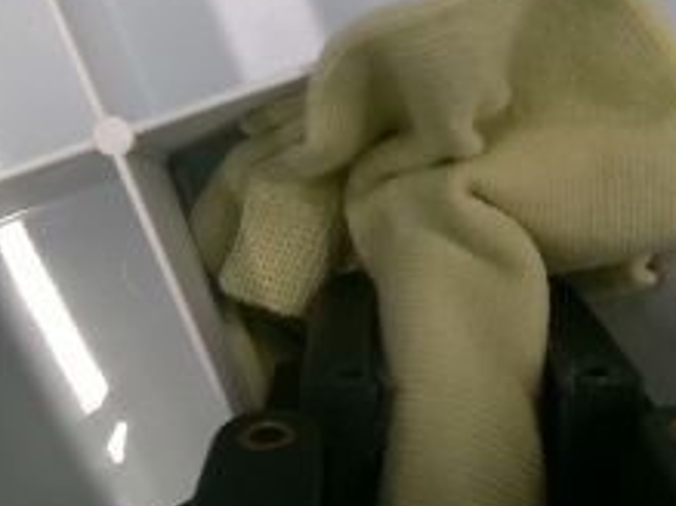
> Which lies at the greater depth: the spot at (4, 205) or the spot at (192, 470)?
1) the spot at (192, 470) 2) the spot at (4, 205)
1)
> Camera distance of the spot at (588, 128)?
1) 6.9 centimetres 2) 10.4 centimetres
1)
> Give me the depth of the spot at (112, 236).
1) 12.1 centimetres 2) 19.4 centimetres
1)
> How far do you reckon the spot at (637, 50) is from the spot at (192, 470)?
1) 15.1 centimetres 2) 7.4 centimetres 3) 10.6 centimetres
3)
> Compare the spot at (316, 208) with the spot at (134, 57): which one is closer to the camera?
1) the spot at (134, 57) 2) the spot at (316, 208)
2)
> How far is the spot at (637, 50) from where the picture was taken?
1) 1.4 centimetres 2) 6.4 centimetres 3) 3.0 centimetres
2)
> Based on this photo, what's the distance between the spot at (134, 57) and the spot at (4, 205)?
1) 5.3 centimetres 2) 7.9 centimetres 3) 3.6 centimetres 4) 2.4 centimetres
3)
